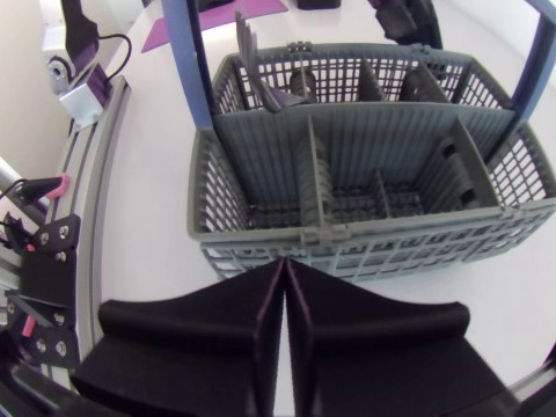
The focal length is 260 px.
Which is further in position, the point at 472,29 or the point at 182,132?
the point at 472,29

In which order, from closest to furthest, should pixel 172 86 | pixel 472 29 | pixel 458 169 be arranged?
1. pixel 458 169
2. pixel 172 86
3. pixel 472 29

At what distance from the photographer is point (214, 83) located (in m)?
0.159

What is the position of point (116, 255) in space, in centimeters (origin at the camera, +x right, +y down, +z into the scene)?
(-17.5, 5.2, 24.3)

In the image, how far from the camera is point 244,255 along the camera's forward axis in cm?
12.9

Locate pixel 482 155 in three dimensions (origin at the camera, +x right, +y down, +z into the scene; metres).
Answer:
(0.170, -0.042, 0.168)

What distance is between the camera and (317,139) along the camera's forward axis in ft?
0.510

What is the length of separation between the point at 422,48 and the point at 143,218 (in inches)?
12.40

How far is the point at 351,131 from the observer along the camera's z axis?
0.156 meters

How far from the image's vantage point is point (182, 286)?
0.726 ft

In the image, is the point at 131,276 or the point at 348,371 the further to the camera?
the point at 131,276

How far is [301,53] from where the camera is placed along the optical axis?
178 millimetres

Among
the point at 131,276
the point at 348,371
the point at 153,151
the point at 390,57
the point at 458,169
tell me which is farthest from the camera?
the point at 153,151

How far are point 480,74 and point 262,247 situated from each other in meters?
0.224

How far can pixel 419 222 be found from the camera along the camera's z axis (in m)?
0.103

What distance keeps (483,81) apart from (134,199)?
0.372m

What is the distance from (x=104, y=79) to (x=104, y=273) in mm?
291

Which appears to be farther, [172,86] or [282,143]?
[172,86]

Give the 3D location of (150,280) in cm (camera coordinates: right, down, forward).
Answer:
(-12.3, 7.1, 22.7)

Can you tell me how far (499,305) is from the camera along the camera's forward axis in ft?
0.551

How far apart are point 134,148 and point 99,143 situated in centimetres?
5.3

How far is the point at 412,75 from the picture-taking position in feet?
0.584

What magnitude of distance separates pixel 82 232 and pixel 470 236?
0.334m
